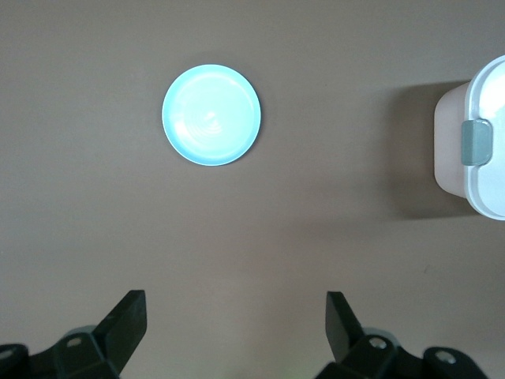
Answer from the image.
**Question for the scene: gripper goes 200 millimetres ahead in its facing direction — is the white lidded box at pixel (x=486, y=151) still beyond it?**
Yep

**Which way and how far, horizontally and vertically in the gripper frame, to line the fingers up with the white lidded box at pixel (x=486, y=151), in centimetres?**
34 centimetres right; 10 centimetres up

